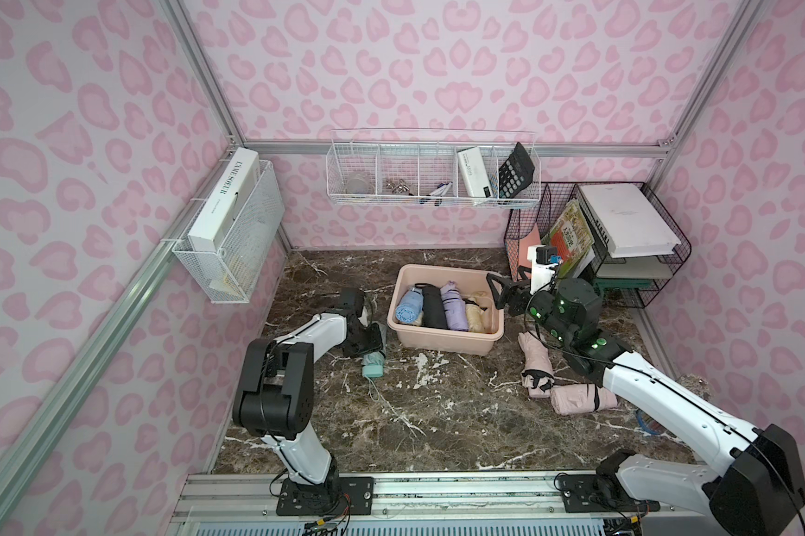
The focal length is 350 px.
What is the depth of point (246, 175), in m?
0.760
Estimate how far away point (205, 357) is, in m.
0.851
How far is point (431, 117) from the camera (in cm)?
93.2
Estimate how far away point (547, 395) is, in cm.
87.1
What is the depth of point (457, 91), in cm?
88.3
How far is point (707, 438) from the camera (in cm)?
43.1
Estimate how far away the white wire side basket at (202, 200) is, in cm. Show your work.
Edges: (172, 247), (233, 152)
Physical size ≈ 24.8 cm
Apparent size = √((233 - 172)² + (247 - 152)²) = 113 px
Depth = focal length × physical size / apparent size = 350 × 24.8 / 113 = 76.8 cm
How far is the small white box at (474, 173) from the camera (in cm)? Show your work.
Edges: (467, 149), (480, 197)
Physical size ≈ 13.1 cm
Apparent size = √((480 - 467)² + (197 - 149)²) = 50 px
Depth = focal length × physical size / apparent size = 350 × 13.1 / 50 = 91.7 cm
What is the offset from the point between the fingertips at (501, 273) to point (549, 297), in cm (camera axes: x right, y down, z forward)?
7.4, 4.7, -9.5
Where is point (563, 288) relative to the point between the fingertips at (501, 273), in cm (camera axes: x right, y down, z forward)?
7.0, 2.7, -17.9
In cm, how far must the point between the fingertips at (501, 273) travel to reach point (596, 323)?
22.7
